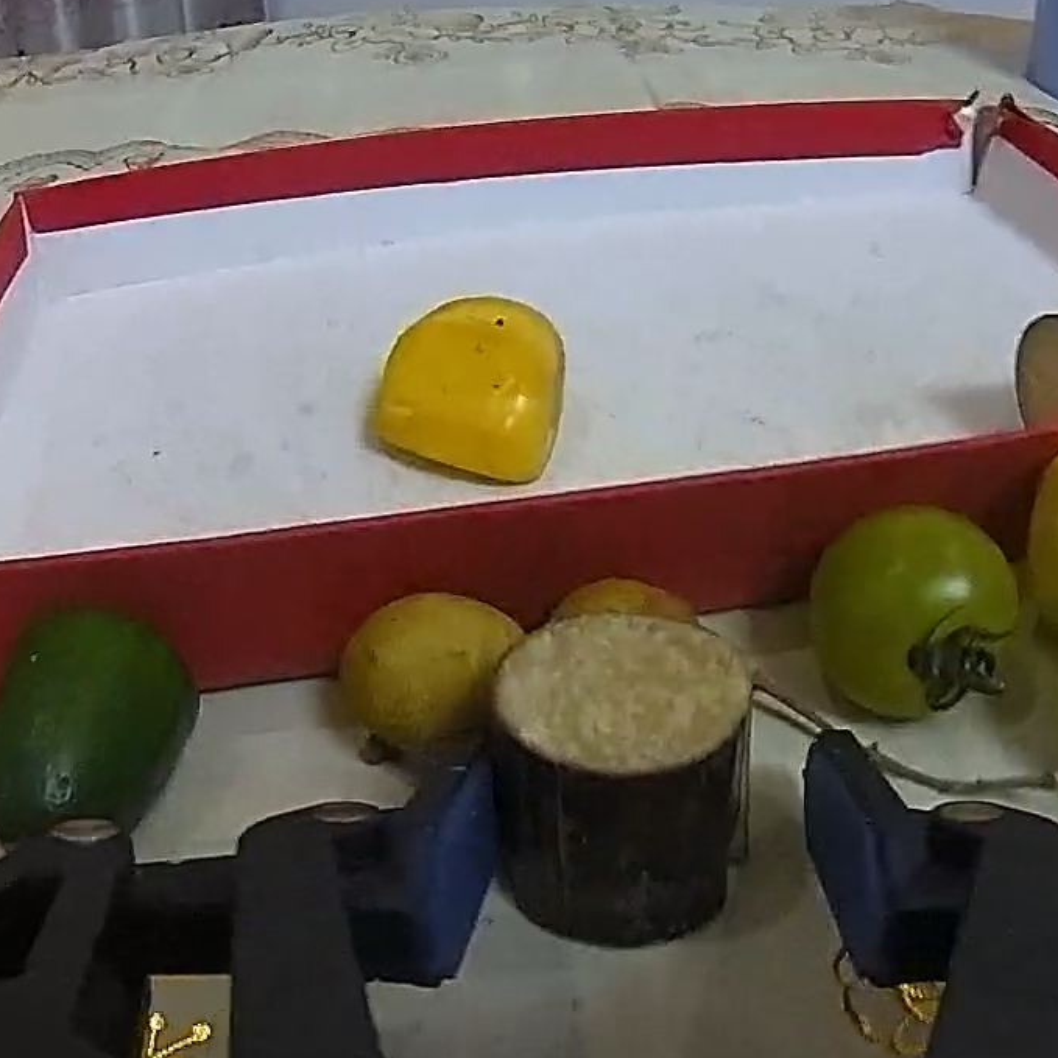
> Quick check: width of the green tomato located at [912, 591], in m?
~0.033 m
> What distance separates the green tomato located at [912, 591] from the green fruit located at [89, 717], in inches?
~4.9 in
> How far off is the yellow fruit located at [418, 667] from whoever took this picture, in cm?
~16.6 cm
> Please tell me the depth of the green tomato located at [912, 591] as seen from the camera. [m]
~0.176 m
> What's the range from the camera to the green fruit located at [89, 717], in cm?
~15.0 cm
